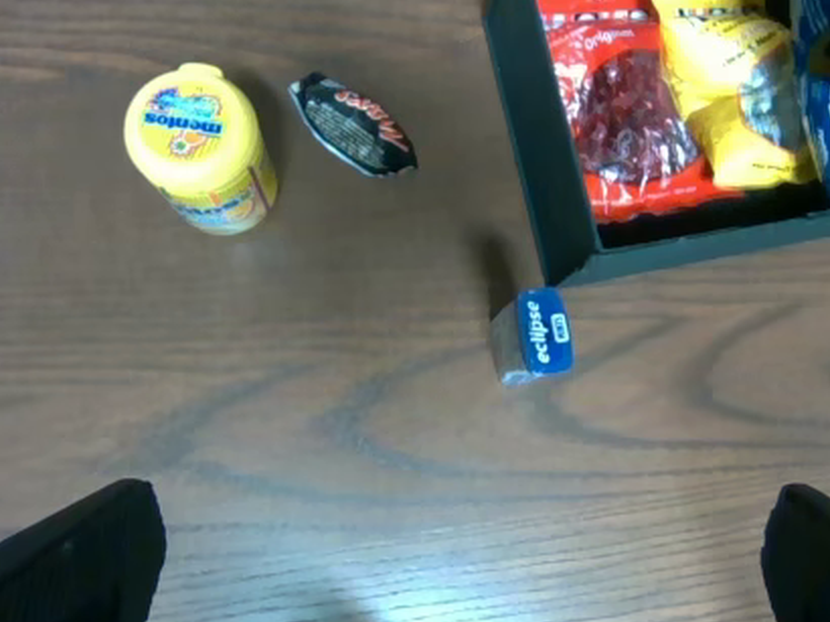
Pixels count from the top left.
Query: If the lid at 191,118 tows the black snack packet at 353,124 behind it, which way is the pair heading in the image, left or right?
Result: left
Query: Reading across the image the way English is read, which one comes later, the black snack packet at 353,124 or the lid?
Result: the black snack packet
